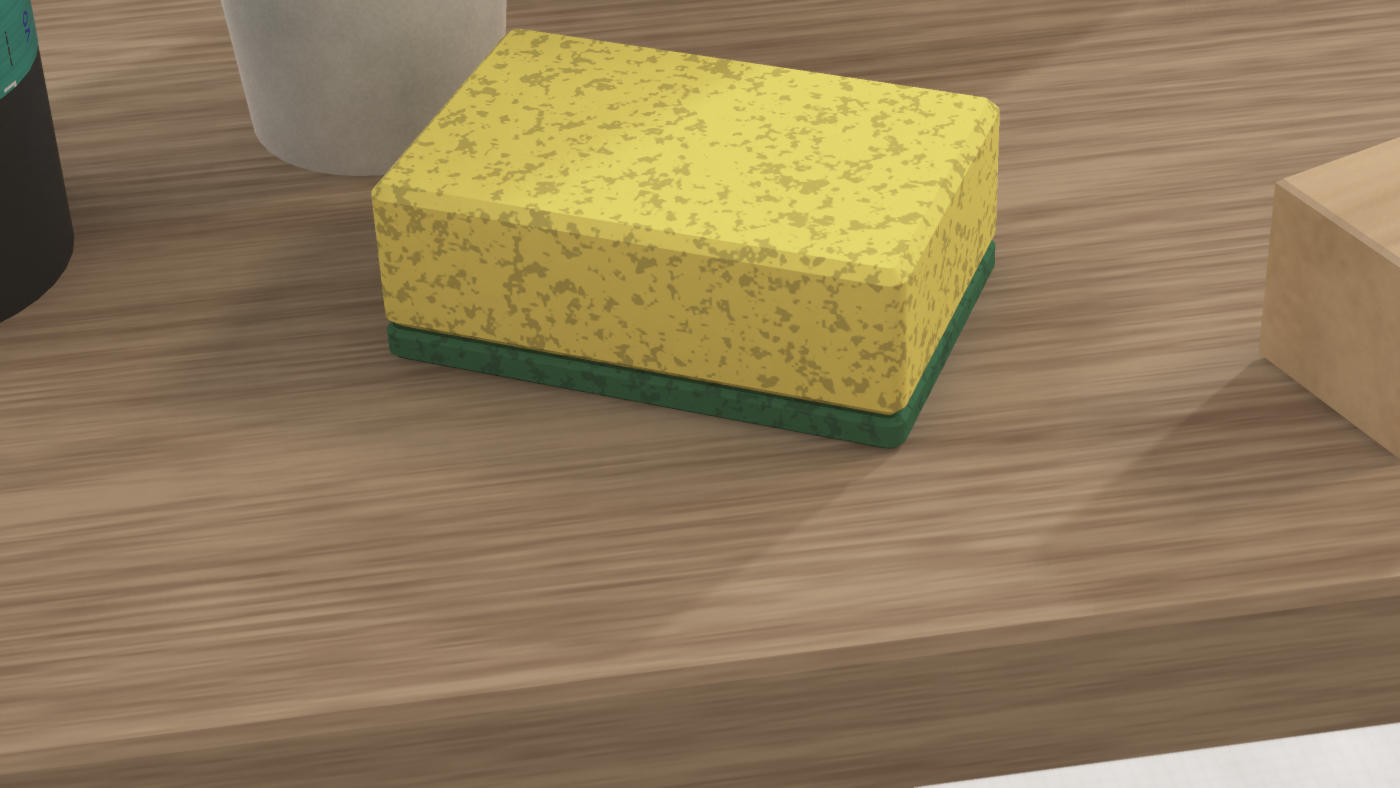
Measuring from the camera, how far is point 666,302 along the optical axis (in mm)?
457

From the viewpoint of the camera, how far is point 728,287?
451 mm

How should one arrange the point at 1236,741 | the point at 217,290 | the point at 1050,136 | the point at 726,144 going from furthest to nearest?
the point at 1050,136 → the point at 217,290 → the point at 726,144 → the point at 1236,741

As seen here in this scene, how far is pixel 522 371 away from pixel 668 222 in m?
0.040

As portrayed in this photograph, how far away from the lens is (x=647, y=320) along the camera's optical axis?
0.460 m

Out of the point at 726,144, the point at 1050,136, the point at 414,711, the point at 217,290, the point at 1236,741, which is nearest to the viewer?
the point at 414,711

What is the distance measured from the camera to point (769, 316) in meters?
0.451

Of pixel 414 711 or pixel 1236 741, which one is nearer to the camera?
pixel 414 711

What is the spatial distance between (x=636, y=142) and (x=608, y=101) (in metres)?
0.015

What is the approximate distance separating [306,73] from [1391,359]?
7.92 inches

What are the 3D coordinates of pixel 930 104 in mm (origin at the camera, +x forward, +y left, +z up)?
(481, -39, 49)

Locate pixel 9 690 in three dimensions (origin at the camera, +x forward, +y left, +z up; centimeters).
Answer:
(41.9, 10.1, -4.3)

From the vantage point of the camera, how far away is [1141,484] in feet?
1.476

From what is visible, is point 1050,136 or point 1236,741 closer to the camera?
point 1236,741

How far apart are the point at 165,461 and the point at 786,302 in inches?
4.09

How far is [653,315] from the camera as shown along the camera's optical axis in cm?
45.9

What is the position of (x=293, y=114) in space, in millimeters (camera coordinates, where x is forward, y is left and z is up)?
(529, 75, 52)

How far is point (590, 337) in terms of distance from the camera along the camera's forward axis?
18.37 inches

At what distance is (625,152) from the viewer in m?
0.472

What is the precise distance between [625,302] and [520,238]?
20 mm

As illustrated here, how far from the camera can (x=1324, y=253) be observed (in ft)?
1.482

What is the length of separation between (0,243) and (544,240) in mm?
100
